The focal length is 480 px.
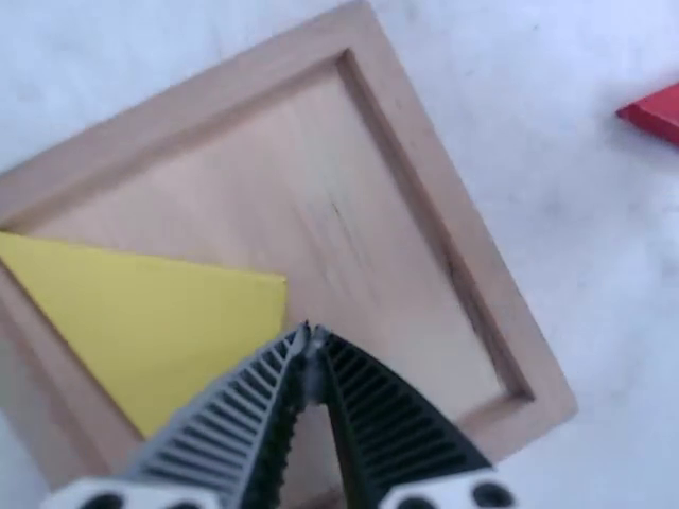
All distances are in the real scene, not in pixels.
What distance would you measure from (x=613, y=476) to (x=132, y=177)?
147mm

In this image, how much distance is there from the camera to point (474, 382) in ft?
0.40

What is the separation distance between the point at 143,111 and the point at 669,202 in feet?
0.44

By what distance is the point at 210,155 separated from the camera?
0.11m

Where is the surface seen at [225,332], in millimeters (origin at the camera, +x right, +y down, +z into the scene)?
(-24, 20, 114)

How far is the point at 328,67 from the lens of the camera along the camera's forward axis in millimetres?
112

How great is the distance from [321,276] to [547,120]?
0.225 feet

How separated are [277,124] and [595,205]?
0.273 feet

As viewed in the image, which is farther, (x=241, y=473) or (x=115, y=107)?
(x=115, y=107)

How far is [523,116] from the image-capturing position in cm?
12.1

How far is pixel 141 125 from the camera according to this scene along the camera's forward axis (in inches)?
4.27

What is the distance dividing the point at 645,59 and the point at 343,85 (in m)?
0.08

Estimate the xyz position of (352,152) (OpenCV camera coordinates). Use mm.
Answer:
(6, -23, 114)

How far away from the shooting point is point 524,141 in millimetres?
121

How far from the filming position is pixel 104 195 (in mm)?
109

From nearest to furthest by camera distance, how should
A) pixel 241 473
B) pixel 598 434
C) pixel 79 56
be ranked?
pixel 241 473 → pixel 79 56 → pixel 598 434

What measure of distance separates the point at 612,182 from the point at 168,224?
4.38 inches

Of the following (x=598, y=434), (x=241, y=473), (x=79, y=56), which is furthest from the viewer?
(x=598, y=434)

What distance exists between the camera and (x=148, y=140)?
108mm

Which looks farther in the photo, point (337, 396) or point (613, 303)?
point (613, 303)

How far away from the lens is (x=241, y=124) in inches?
4.37

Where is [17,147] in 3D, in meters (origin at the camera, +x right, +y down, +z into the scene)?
(-0.070, -0.023, 0.110)
